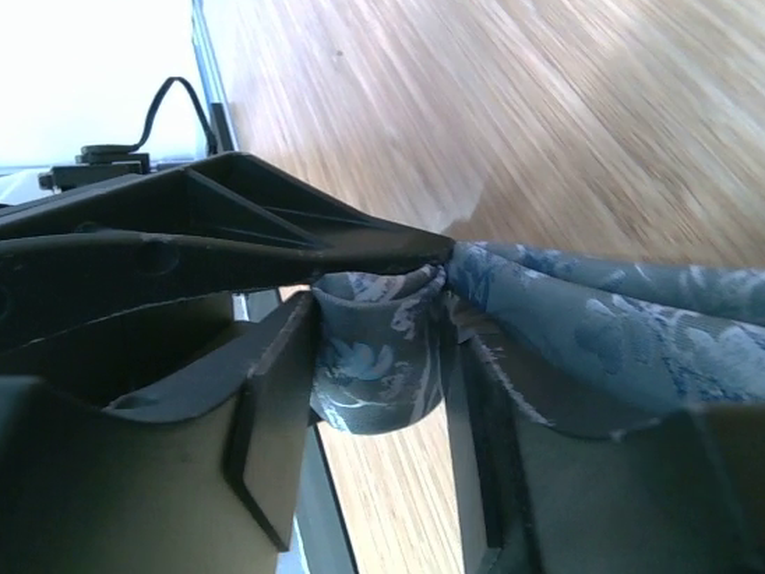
Give the horizontal offset in the image from the fingertips to the fabric at (659, 337). Use cm.
=> Right 4.7 cm.
How far back from the lens is the fabric at (659, 337), in cm?
=> Approximately 8.8 cm.
